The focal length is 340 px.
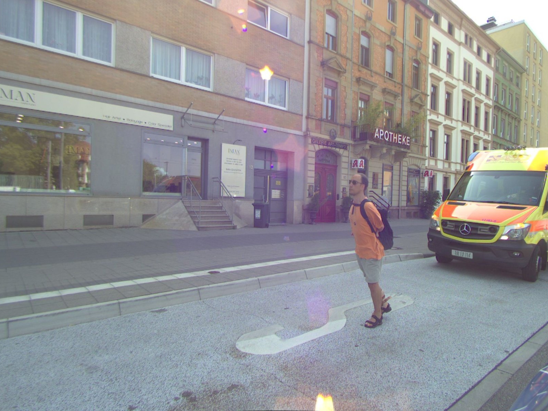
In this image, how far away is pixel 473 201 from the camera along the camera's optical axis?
710cm

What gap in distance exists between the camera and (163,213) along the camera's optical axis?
498 inches

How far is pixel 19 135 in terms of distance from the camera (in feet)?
48.5

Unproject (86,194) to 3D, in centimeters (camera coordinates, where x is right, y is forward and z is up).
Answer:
(-624, 1136, 37)

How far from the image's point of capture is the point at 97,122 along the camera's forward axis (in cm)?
1151

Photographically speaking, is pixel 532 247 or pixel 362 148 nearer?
pixel 532 247

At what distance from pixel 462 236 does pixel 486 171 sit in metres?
2.21

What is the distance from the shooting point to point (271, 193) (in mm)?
17038

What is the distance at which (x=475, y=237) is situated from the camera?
6.50 meters

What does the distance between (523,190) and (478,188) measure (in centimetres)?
95

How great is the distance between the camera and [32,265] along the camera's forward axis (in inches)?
238

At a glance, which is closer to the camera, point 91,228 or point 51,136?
point 91,228

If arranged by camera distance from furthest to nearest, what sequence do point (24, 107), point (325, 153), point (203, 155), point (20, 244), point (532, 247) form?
point (325, 153), point (203, 155), point (24, 107), point (20, 244), point (532, 247)

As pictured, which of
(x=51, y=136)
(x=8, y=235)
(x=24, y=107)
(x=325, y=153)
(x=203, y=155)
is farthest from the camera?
(x=325, y=153)

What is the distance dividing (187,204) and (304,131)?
7.66 metres

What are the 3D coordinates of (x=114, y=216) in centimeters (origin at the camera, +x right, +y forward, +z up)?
(-555, 1193, -36)

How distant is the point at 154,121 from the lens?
12.7 meters

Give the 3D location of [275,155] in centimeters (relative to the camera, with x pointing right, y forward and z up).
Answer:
(8, 1720, 243)

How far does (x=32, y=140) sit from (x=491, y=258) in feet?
57.3

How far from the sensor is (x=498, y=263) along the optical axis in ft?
21.2

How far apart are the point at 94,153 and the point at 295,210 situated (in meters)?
9.45

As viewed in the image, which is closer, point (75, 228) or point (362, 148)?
point (75, 228)

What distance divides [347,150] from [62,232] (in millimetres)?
14612
